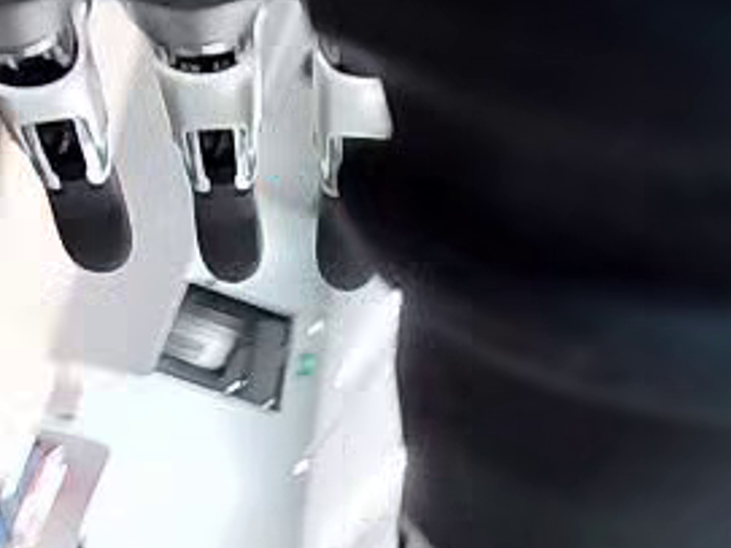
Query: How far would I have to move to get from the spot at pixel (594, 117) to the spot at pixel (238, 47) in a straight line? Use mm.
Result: 95 mm.
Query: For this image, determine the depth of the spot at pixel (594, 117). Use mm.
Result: 49 mm.
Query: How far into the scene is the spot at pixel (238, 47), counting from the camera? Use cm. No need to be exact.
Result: 13 cm.
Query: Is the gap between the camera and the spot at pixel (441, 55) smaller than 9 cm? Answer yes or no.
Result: Yes.
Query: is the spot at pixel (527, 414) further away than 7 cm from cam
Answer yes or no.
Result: No.
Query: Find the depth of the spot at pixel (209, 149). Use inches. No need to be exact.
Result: 6 in.
